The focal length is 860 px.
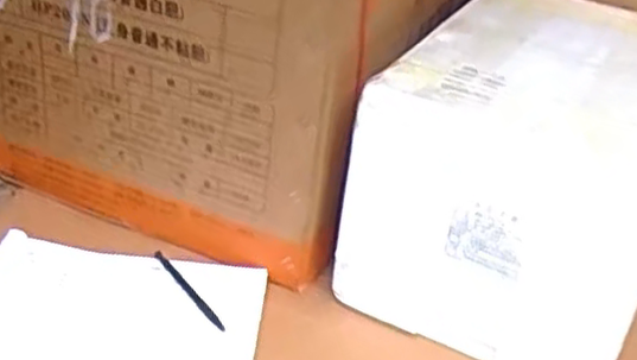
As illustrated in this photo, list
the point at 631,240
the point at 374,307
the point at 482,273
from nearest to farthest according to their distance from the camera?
the point at 631,240 → the point at 482,273 → the point at 374,307

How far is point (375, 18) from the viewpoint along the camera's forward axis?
84.2 centimetres

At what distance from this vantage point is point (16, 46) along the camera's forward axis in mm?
986

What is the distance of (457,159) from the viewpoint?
0.803 meters

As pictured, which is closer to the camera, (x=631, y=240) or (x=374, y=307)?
(x=631, y=240)

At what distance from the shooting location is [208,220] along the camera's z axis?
97.6cm

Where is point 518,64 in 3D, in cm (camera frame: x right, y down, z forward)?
(20.2, -11.6, 88.1)

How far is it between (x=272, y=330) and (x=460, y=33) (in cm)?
38.2

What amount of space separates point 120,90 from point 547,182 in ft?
1.541

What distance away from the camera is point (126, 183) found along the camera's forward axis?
1000 millimetres

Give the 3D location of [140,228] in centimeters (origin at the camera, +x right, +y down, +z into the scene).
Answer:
(-21.5, 5.9, 102.3)

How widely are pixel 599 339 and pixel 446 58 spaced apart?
30.9cm

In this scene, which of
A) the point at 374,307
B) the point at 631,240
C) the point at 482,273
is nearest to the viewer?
the point at 631,240

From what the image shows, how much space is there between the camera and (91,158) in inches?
39.64

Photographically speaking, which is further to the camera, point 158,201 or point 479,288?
point 158,201

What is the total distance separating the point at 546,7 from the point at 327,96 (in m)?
0.369

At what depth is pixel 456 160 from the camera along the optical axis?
80.4 centimetres

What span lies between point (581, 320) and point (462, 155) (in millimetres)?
191

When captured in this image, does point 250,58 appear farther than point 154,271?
No

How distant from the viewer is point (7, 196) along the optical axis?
3.517ft

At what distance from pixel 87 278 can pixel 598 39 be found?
2.064 ft

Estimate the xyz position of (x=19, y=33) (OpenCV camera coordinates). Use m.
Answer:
(-0.349, -0.171, 0.982)

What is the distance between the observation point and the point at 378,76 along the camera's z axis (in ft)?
2.754
